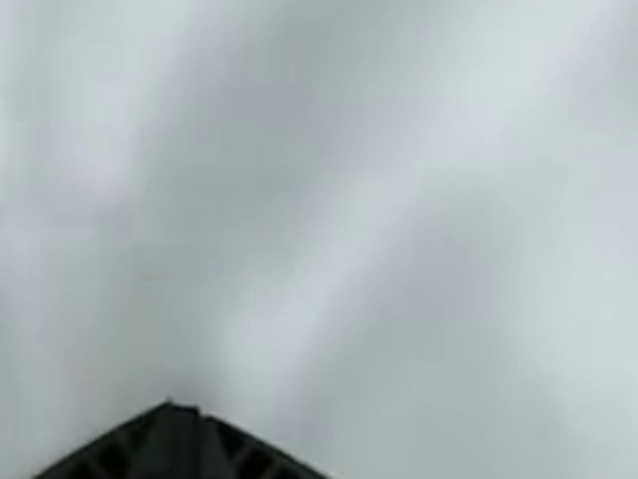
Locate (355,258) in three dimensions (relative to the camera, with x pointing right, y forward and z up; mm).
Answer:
(4, 127, -2)

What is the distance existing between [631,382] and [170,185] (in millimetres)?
57

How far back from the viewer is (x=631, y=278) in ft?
0.421

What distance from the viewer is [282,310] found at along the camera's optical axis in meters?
0.128

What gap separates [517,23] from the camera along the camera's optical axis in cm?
12.4

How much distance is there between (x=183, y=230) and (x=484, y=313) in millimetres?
35

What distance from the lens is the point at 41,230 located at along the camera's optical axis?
12.7cm

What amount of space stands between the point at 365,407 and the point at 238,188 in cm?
2.9

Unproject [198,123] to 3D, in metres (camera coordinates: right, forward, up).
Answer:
(-0.013, 0.125, 0.013)

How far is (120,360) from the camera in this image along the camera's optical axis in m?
0.129

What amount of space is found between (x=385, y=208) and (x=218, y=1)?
29mm

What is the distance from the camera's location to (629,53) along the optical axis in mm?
124

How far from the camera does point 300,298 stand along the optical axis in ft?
0.421

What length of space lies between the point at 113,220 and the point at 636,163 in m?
0.058

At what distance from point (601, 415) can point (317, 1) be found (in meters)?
0.057

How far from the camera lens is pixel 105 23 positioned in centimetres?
12.3

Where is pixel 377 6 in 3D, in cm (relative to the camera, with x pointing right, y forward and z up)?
(0.6, 12.3, 2.5)

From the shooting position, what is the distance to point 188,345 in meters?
0.129
